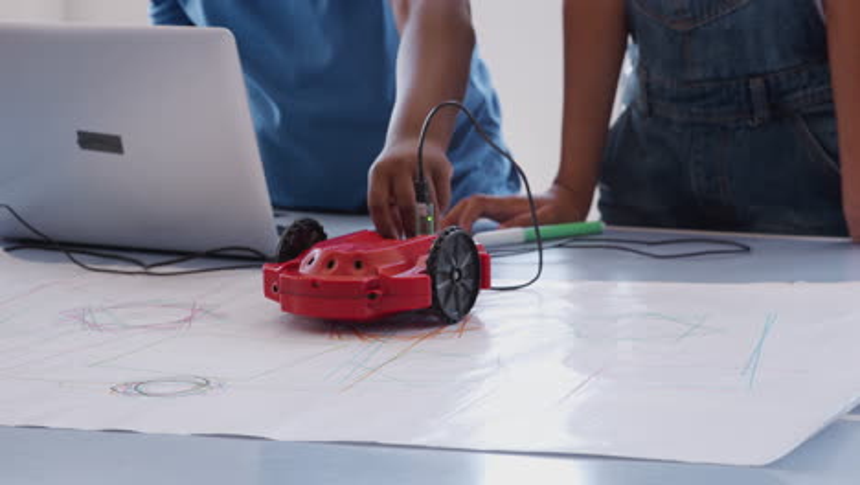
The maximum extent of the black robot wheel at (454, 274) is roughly 0.2 ft.
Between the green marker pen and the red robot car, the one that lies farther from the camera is the green marker pen.
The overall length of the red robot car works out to 0.6 ft.
